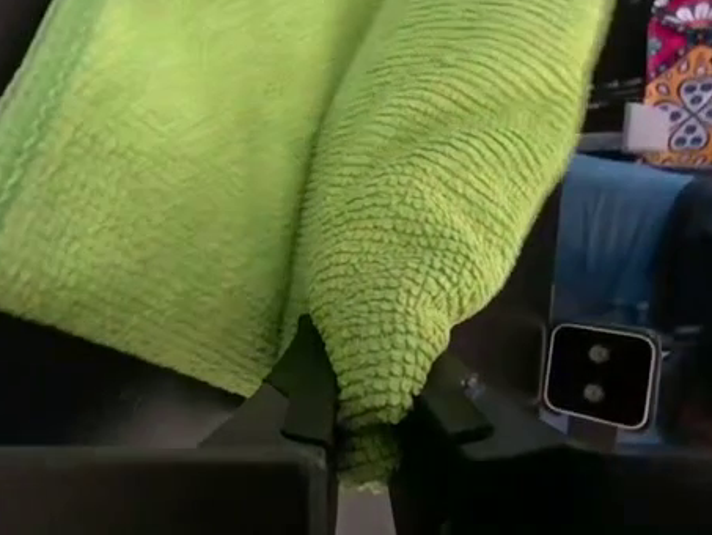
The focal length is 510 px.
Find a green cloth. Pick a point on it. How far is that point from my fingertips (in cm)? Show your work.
Where the fingertips would meet: at (348, 347), depth ≈ 11.0 cm
Green cloth: at (274, 143), depth ≈ 12.1 cm
Ahead = object depth − fingertip depth = 12.1 − 11.0 = 1.1 cm
Right of the fingertips ≈ -1.7 cm
Down from the fingertips ≈ -4.6 cm
Distance = √(ahead² + right² + down²) = √(1.1² + (-1.7)² + (-4.6)²) = 5.0 cm
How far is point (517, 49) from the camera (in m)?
0.107
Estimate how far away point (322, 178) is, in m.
0.112
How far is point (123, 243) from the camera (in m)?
0.099
